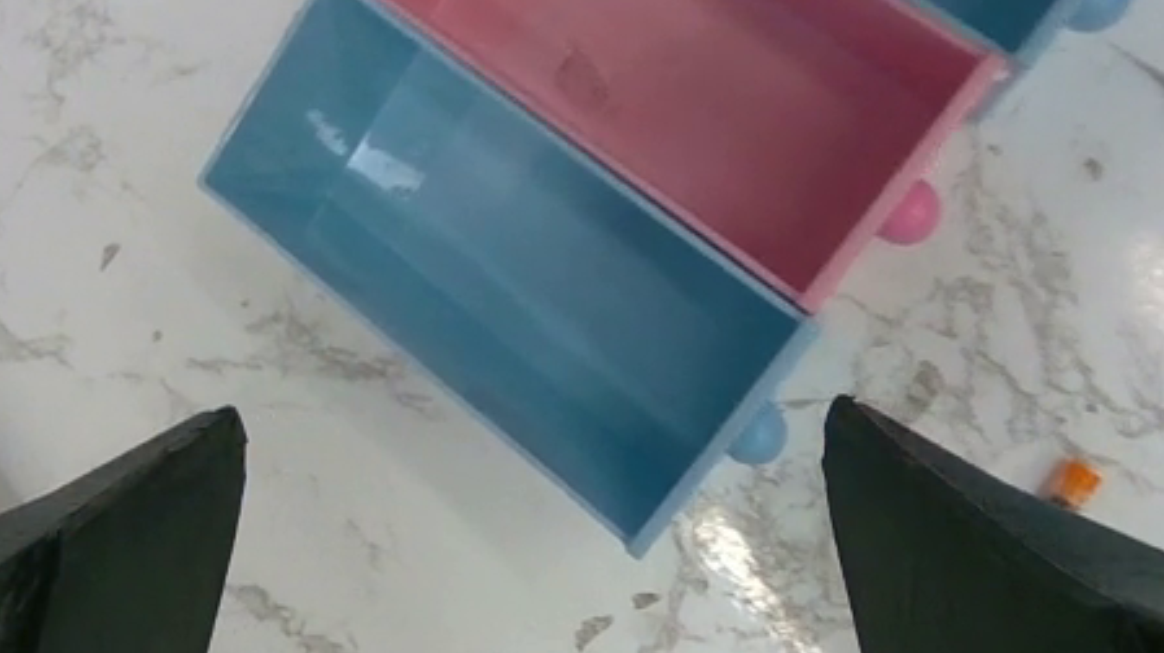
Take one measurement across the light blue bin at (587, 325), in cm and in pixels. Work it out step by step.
Actual span ≈ 17.7 cm
Edges: (254, 94), (754, 460)
Span in the image = √((754 − 254)² + (460 − 94)²) = 620 px
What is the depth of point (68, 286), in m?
0.394
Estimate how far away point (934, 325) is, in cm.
30.9
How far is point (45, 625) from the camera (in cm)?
9.1
